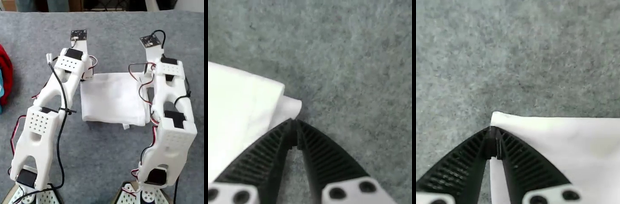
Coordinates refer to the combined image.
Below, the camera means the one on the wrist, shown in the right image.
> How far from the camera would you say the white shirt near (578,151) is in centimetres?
13.3 centimeters
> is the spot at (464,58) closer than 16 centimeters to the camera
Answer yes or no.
yes
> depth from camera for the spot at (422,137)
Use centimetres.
13.0 centimeters
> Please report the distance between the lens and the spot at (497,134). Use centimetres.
12.3 centimeters
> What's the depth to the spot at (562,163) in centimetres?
13.3 centimeters
